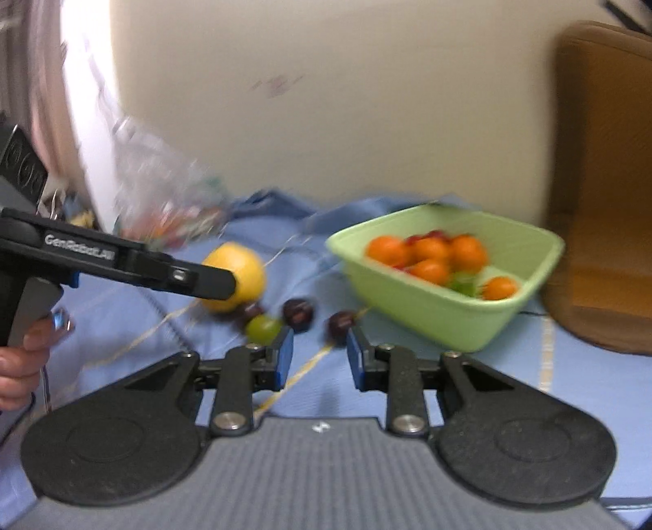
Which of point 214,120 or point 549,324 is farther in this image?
point 214,120

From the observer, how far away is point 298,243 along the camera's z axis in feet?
1.246

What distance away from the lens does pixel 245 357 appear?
8.9 cm

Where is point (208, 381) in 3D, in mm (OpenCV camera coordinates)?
(-34, 35, 82)

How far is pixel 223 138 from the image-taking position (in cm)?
43.6

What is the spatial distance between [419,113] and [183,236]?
37.5 cm

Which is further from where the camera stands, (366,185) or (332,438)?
(366,185)

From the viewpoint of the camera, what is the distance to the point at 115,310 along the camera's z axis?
0.954ft

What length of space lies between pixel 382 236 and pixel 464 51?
0.197m

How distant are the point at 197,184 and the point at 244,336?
31.4 cm

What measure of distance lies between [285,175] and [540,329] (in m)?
0.348

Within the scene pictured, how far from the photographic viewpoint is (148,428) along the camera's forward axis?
49 millimetres

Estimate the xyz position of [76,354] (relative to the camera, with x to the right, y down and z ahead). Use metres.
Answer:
(-0.255, 0.094, 0.227)

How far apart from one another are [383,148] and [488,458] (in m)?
0.307

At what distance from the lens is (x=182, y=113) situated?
1.531 ft

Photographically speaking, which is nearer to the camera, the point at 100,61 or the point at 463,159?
the point at 463,159

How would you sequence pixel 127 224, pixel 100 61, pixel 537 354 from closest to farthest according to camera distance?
pixel 537 354, pixel 127 224, pixel 100 61

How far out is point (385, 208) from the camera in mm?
334

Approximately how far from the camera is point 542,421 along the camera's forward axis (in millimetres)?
47

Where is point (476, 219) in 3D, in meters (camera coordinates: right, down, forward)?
(0.158, -0.045, 0.278)

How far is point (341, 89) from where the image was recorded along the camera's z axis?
29.4 cm

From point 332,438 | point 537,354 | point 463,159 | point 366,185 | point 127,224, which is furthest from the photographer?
point 127,224

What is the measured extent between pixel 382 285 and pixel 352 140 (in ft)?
0.625
